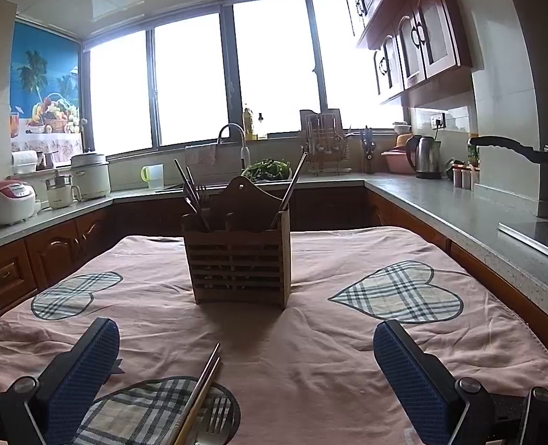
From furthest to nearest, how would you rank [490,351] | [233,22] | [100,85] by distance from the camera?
1. [100,85]
2. [233,22]
3. [490,351]

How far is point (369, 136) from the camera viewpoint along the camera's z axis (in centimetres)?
181.1

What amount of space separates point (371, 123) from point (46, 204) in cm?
229.8

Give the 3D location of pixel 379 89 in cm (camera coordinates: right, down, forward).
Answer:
(73.1, -89.4, 184.5)

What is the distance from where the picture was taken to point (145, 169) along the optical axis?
1919 millimetres

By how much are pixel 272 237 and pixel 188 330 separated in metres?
0.167

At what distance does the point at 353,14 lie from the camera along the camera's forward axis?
168.2 centimetres

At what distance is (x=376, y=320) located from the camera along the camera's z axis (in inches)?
14.57

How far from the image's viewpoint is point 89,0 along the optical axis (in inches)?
59.04

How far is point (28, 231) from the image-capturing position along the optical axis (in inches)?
38.64

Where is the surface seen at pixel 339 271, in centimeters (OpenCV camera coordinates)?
(11.9, 8.8, 54.3)

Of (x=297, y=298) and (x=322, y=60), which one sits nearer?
(x=297, y=298)

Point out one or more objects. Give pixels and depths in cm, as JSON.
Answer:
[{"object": "fork", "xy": [200, 444], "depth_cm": 19.6}]

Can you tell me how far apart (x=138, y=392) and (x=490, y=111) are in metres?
1.139

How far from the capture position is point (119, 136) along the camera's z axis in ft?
7.650

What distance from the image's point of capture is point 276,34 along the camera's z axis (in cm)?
207.7

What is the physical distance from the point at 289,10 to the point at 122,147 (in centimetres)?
181.3

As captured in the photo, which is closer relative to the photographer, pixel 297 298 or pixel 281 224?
pixel 281 224
